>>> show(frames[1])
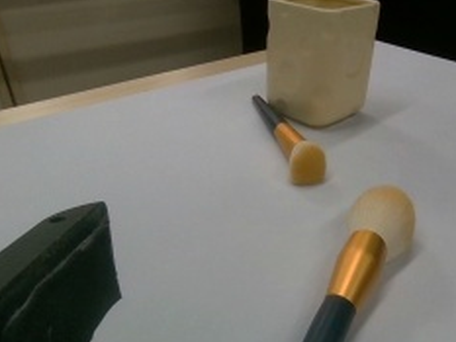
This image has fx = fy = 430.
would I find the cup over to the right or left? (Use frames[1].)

right

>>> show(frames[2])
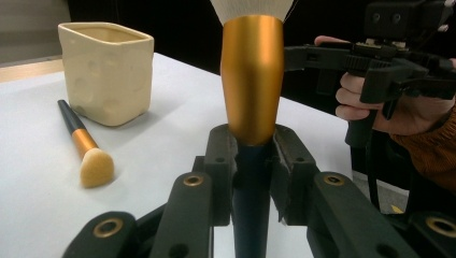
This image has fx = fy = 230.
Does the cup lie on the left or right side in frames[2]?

left

